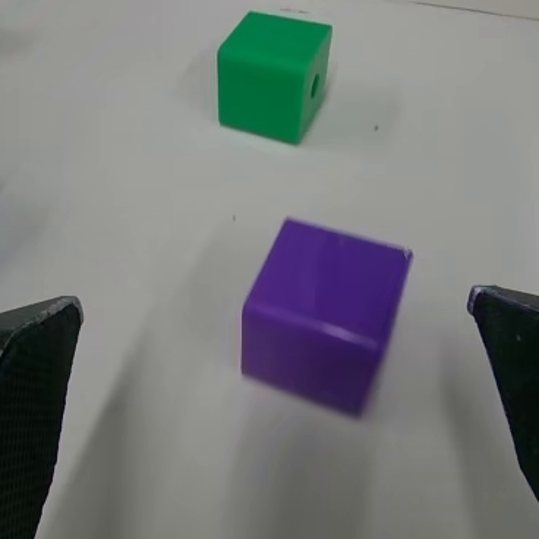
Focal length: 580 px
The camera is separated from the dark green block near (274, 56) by 6.5in.
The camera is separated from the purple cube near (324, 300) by 4.4in.
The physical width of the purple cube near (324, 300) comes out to 1.1in.
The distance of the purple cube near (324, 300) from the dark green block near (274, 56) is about 3.4in.
